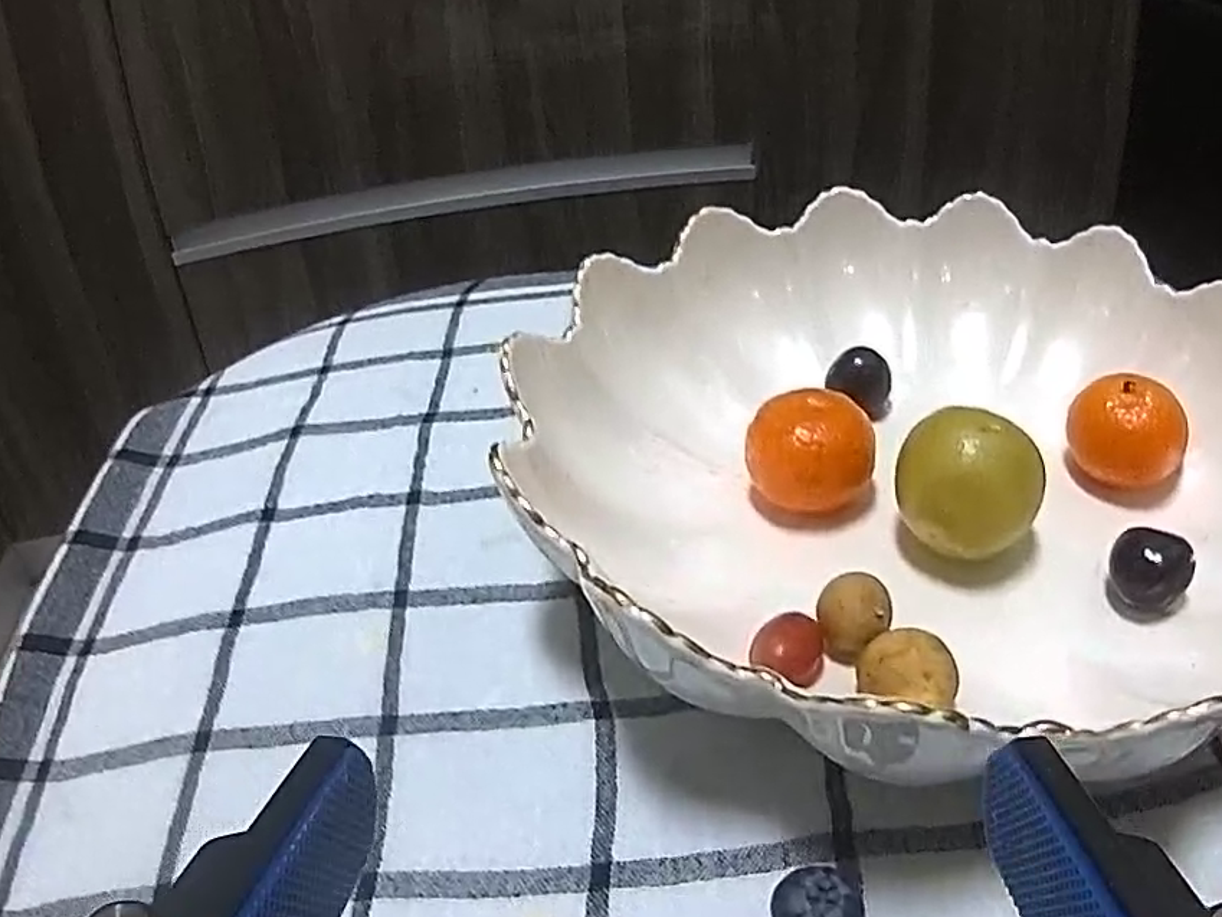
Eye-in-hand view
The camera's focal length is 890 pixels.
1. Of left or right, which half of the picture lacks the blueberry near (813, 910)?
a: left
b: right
a
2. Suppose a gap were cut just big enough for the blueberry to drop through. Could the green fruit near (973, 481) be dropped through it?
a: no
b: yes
a
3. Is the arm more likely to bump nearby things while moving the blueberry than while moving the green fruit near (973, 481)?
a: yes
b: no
b
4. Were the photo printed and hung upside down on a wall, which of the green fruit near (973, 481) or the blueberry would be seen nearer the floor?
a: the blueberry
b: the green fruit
b
